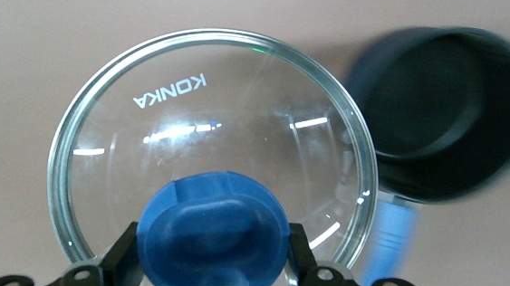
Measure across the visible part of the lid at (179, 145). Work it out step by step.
Physical size: about 16.4 cm
Edges: (52, 143), (373, 149)
Size in the image = sqrt((373 - 52)^2 + (149 - 143)^2) = 321 px
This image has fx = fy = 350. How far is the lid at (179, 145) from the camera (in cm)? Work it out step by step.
Depth = focal length * physical size / size in the image = 350 * 16.4 / 321 = 17.9 cm
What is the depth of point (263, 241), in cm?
13.8
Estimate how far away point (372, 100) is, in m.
0.38
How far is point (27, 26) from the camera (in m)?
0.40
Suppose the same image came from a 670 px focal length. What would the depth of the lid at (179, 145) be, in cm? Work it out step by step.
Depth = focal length * physical size / size in the image = 670 * 16.4 / 321 = 34.2 cm
